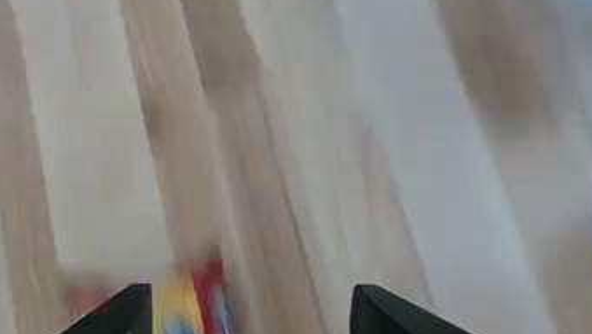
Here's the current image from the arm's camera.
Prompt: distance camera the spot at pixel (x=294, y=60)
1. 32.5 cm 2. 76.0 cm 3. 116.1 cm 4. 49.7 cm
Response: 1. 32.5 cm

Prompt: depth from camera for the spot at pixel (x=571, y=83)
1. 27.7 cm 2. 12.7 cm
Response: 1. 27.7 cm

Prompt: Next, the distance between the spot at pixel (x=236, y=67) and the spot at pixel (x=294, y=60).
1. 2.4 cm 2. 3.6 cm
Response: 2. 3.6 cm

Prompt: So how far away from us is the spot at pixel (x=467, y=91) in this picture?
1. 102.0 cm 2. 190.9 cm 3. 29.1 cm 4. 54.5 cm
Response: 3. 29.1 cm

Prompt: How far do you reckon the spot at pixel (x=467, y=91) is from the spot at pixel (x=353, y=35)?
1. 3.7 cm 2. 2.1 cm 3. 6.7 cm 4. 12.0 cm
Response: 3. 6.7 cm

